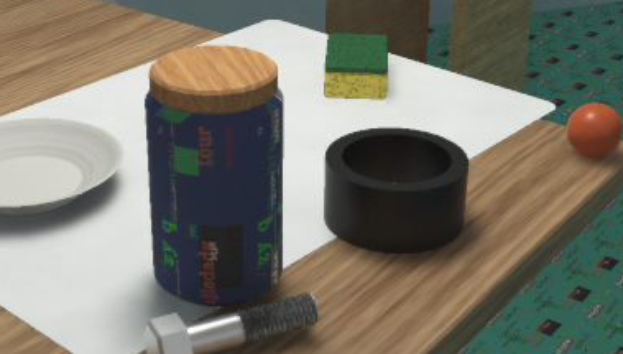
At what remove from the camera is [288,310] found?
0.654 m

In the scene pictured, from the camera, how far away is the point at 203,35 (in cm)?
113.0

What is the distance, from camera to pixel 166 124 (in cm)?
63.6

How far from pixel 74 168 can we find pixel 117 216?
0.260ft

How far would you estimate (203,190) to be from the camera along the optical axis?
0.647m

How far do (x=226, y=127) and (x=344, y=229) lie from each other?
0.163 m

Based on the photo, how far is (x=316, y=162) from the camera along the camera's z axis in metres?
0.873

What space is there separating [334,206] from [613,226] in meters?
1.969

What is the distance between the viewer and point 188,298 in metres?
0.685

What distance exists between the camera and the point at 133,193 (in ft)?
2.693

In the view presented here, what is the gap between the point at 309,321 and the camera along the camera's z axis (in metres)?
0.660

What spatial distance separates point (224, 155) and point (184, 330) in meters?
0.102

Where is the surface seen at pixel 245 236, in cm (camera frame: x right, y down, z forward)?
(-4.0, 3.6, 66.7)

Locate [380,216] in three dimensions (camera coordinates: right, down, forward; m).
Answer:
(0.046, 0.026, 0.741)
